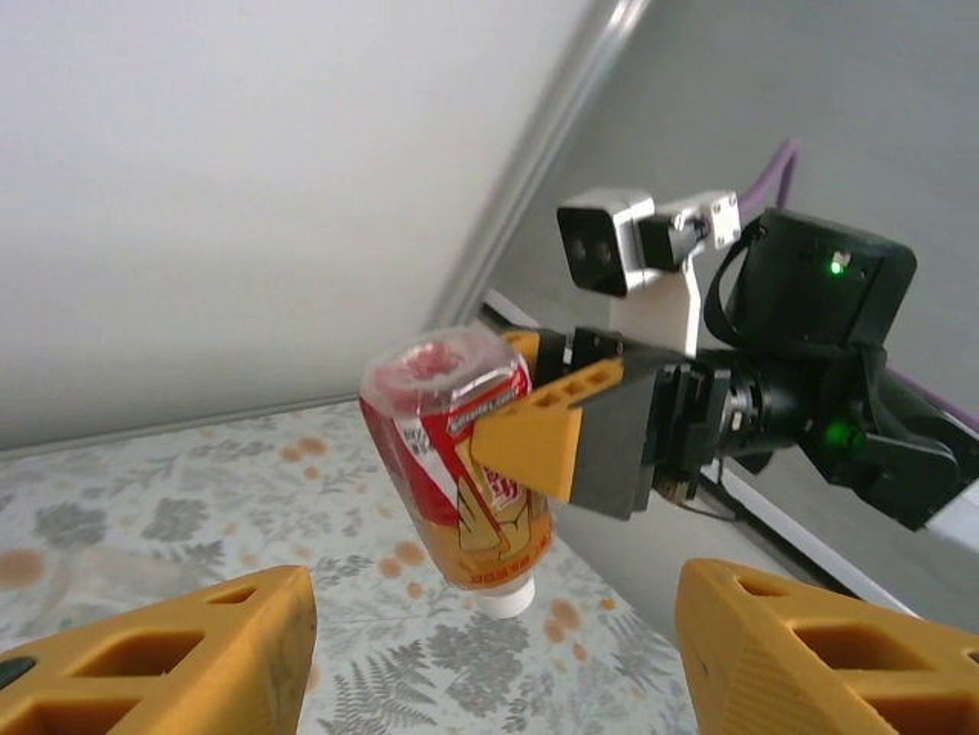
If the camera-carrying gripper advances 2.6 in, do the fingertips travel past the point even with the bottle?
no
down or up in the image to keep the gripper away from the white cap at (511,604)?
up
